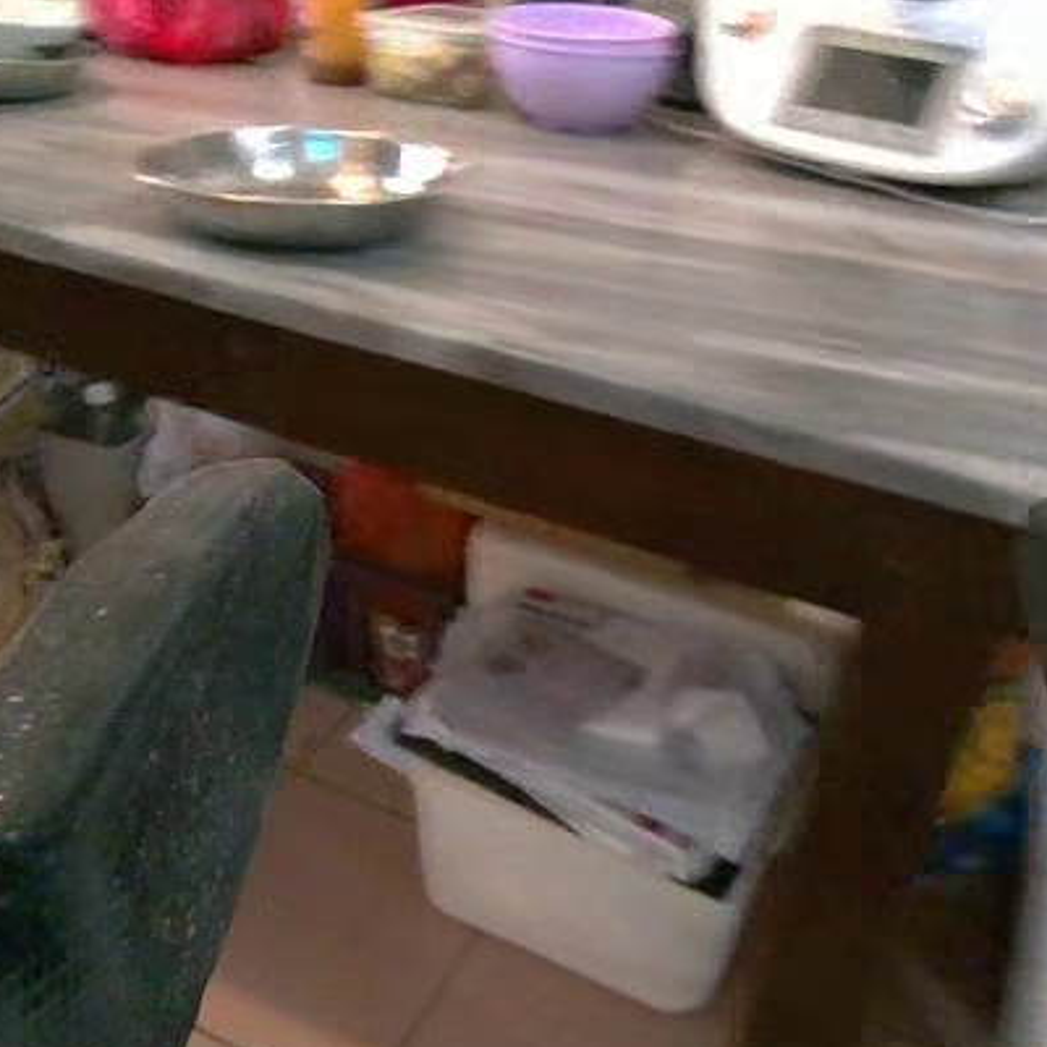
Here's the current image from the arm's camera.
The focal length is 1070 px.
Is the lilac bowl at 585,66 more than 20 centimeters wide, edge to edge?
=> no
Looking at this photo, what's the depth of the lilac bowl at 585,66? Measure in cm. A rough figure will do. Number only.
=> 78
